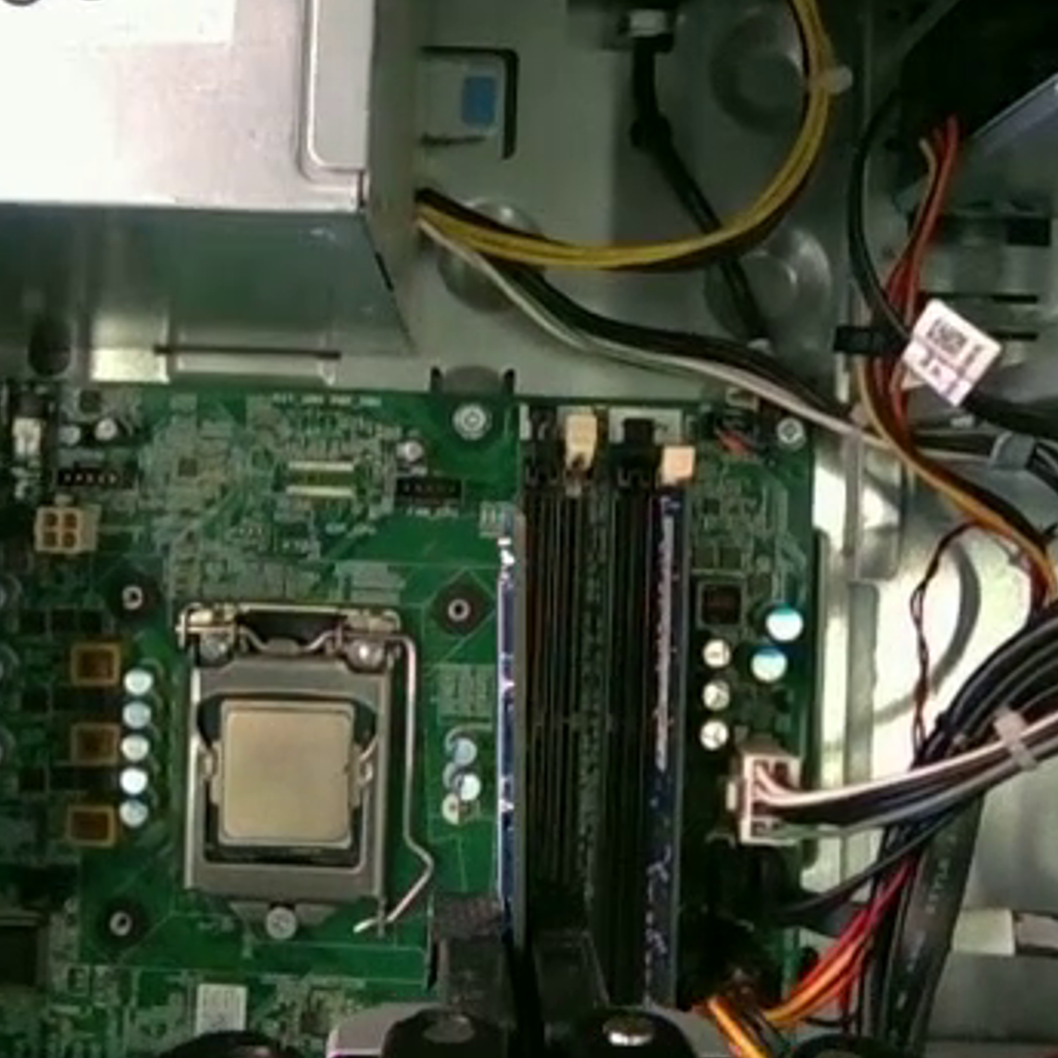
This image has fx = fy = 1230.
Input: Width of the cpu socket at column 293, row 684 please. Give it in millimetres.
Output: 43 mm
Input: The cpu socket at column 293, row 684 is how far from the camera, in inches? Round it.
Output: 11 in
